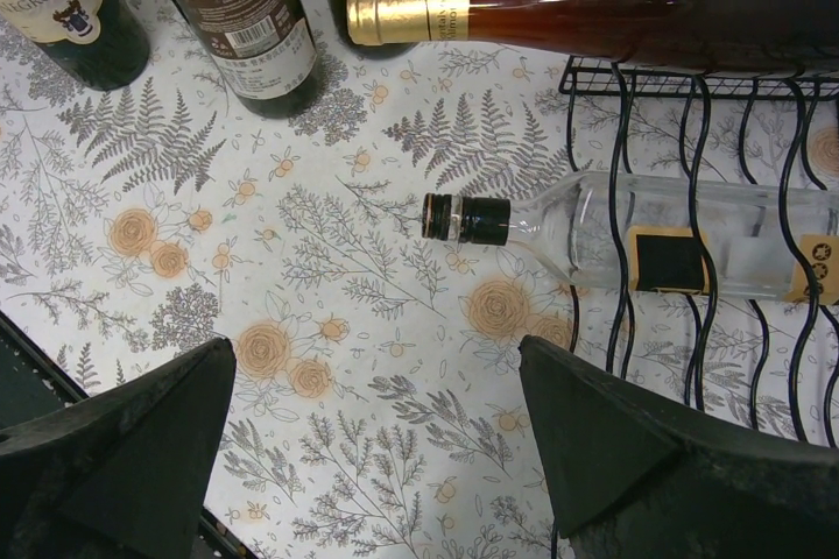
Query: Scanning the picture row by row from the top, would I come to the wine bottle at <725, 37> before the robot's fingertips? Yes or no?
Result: Yes.
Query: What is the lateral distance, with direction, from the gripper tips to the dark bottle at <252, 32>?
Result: Left by 3.0 inches.
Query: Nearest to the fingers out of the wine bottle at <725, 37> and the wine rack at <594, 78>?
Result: The wine bottle.
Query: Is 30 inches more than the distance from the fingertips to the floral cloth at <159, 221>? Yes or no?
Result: Yes.
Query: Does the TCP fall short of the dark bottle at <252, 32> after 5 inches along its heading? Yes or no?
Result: Yes.
